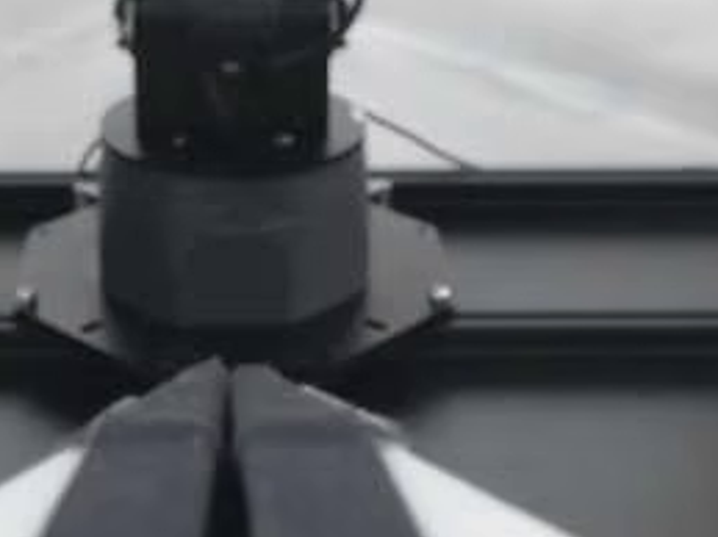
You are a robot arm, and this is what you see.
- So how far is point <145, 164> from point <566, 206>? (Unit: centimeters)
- ~29.9 centimeters.
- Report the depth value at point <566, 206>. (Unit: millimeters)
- ~931 millimeters.
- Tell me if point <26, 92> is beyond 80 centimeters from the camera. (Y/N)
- Y.
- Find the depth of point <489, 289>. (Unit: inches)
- ~33.4 inches.
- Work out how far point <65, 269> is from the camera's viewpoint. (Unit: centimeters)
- ~80.0 centimeters.
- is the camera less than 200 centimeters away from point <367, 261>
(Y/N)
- Y.
